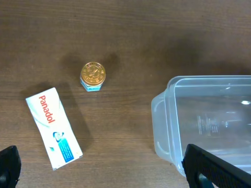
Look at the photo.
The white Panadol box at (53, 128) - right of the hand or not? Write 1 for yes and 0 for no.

0

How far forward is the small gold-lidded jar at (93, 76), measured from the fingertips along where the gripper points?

roughly 18.6 cm

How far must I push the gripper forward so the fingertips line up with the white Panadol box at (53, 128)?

roughly 14.4 cm

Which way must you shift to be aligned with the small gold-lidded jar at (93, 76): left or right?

left

